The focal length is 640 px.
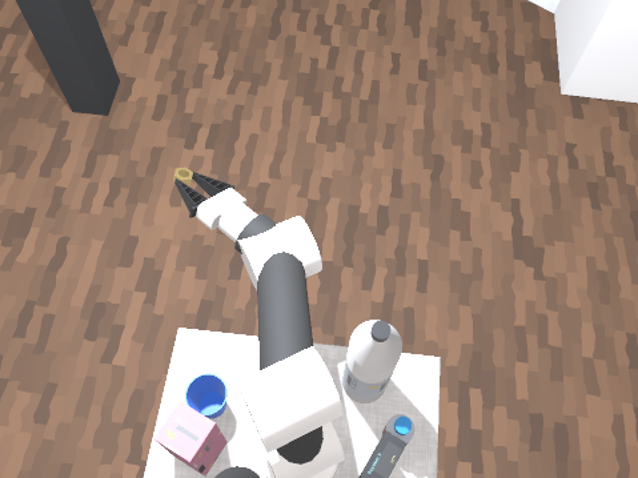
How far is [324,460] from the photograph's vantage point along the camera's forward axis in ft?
3.459

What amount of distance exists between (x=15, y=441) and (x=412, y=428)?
4.769ft

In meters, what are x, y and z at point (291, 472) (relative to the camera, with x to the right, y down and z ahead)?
(-0.044, 0.375, 1.037)

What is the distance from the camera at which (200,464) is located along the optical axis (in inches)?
42.89

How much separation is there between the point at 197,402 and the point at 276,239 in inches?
14.65

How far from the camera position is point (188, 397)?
1.170m

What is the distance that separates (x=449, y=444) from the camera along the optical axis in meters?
2.049

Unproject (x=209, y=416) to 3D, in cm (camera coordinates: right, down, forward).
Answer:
(-19.6, 31.9, 116.4)

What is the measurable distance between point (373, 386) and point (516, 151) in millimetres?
1732

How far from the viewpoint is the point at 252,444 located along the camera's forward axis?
1.206 meters

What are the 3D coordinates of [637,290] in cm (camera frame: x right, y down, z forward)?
(117.5, 19.2, 230.3)

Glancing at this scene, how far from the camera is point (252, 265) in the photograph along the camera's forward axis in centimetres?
106.8

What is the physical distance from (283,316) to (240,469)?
0.761 feet

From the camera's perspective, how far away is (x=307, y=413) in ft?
2.834

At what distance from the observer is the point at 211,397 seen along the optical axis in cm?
124.0

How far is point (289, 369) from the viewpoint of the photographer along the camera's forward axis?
0.883m
